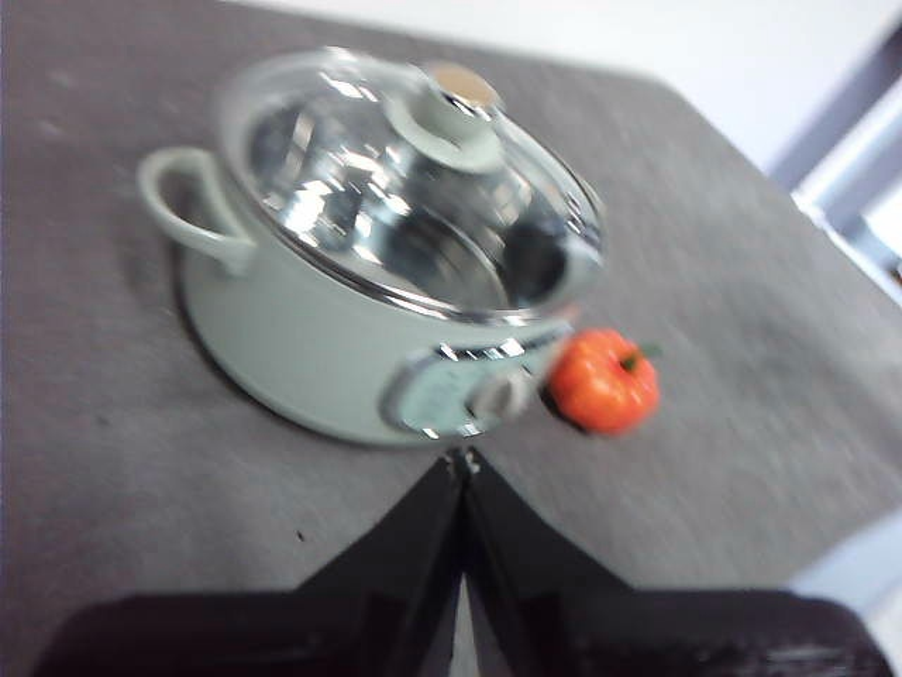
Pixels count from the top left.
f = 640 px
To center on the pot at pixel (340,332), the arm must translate left.
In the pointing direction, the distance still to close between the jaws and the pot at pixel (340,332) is 18.0 cm.
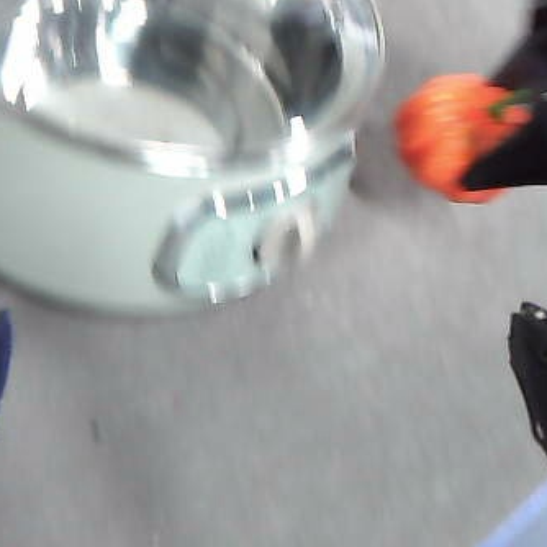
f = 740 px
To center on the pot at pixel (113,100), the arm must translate left.
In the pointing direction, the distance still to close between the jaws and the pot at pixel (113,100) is 37.6 cm.
